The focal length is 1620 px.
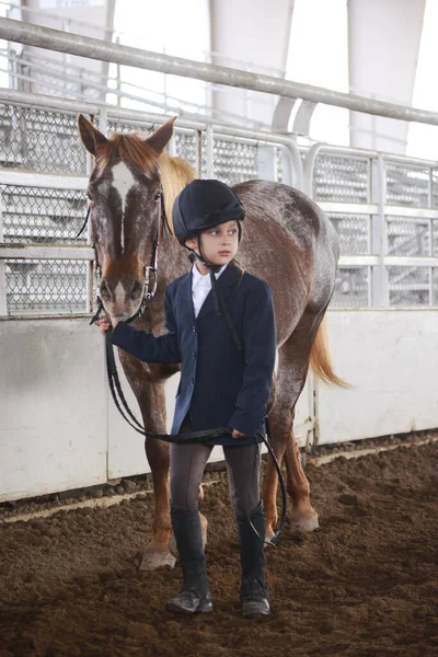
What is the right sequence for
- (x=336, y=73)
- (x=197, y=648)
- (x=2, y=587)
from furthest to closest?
(x=336, y=73), (x=2, y=587), (x=197, y=648)

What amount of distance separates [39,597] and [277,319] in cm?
192

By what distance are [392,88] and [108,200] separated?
2713 centimetres

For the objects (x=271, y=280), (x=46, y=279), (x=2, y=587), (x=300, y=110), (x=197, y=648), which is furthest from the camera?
(x=300, y=110)

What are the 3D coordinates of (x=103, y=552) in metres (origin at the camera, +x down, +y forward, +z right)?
(0.90, 6.53, -0.47)

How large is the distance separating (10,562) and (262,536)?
4.94ft

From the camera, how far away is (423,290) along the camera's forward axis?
46.1 feet

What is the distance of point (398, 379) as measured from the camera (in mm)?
11201

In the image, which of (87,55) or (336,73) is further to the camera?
(336,73)

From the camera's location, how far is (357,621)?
190 inches

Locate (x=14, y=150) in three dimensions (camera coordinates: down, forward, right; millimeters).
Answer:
(-863, 7861, -990)

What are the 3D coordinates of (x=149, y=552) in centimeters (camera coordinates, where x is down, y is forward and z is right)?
(85, 619, -27)

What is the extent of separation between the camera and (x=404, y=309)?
36.9ft

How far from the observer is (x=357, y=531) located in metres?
7.13

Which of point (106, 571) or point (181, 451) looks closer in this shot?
point (181, 451)

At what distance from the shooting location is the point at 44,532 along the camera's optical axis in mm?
6932

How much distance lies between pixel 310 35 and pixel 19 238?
80.7 feet

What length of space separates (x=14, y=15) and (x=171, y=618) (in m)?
20.1

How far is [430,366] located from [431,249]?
1050 mm

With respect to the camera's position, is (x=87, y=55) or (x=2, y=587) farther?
(x=87, y=55)

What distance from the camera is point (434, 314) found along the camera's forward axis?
459 inches

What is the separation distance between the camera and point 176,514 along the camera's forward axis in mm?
4985

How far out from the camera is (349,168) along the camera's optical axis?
11359mm
